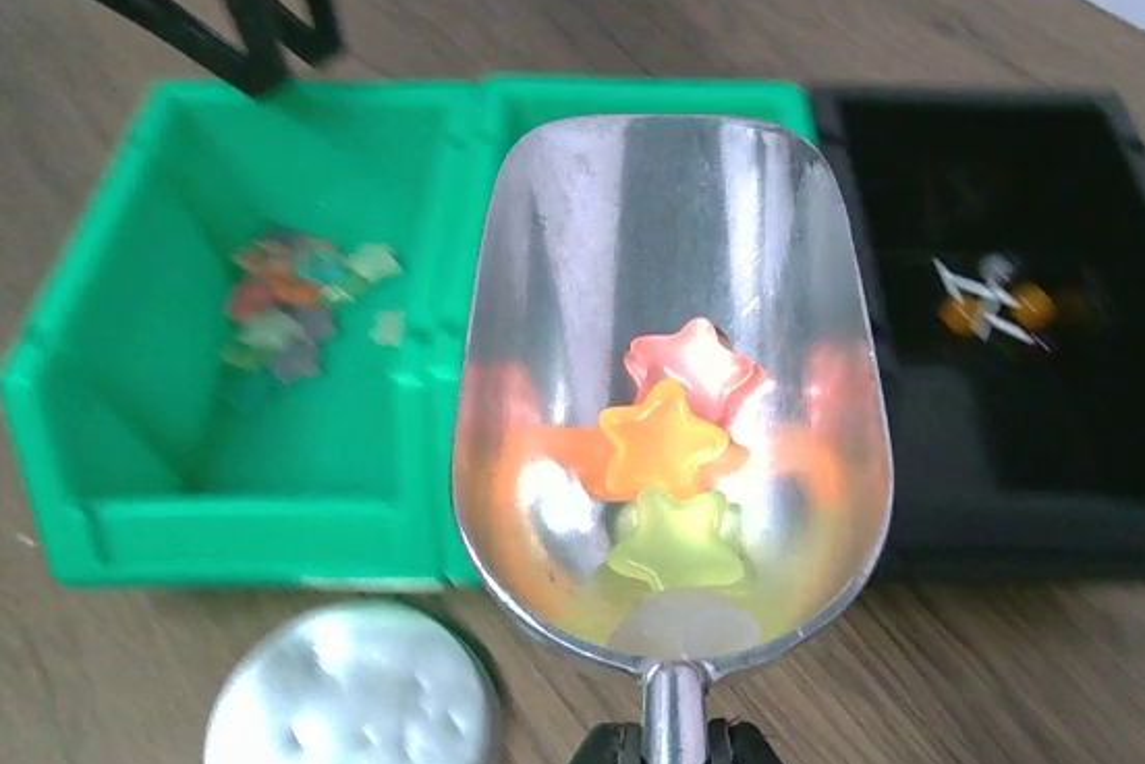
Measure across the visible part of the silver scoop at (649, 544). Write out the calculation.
Actual size ≈ 5.1 cm
Edge pixels: (467, 544), (880, 544)
Size in pixels = 880 − 467 = 413 px
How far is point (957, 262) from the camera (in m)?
0.358
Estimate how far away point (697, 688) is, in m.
0.086
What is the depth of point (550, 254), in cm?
12.6
